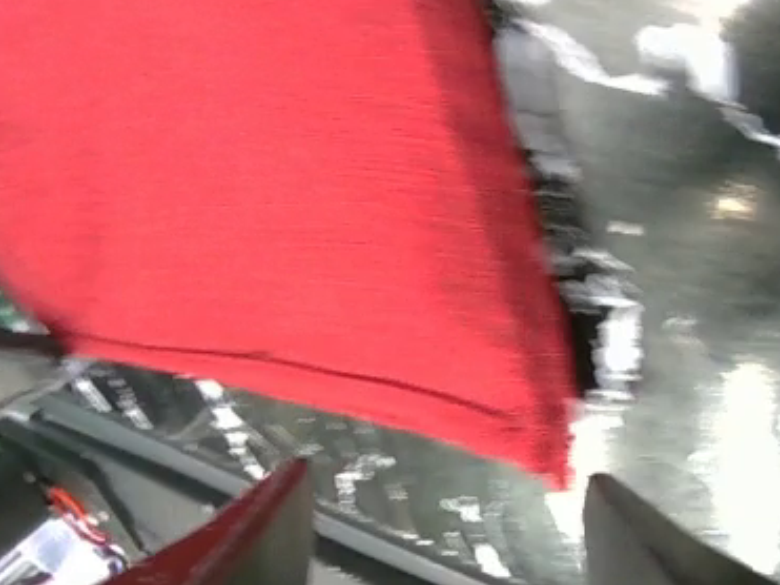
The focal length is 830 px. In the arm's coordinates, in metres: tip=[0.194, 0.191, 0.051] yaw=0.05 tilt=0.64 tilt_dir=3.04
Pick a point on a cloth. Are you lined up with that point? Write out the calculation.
Cloth: pixel (196, 95)
Spot straight below the gripper: (559, 358)
Offset right in the picture ≈ -0.095 m
Offset up in the picture ≈ 0.034 m
Picture right, in the arm's axes = (cos(yaw), sin(yaw)) = (cos(0.05), sin(0.05)) = (0.999, 0.050)
Picture up, in the arm's axes = (-sin(yaw), cos(yaw)) = (-0.050, 0.999)
Move = offset right × picture right + offset up × picture up = -0.095 × (0.999, 0.050) + 0.034 × (-0.050, 0.999) = (-0.097, 0.029) m
Goal = tip + move = (0.194, 0.191) + (-0.097, 0.029) = (0.097, 0.220) m
Distance to move = √((-0.097)² + 0.029²) = 0.101 m
Lined up (within 0.02 m)? 0.101 ≥ 0.02, so no
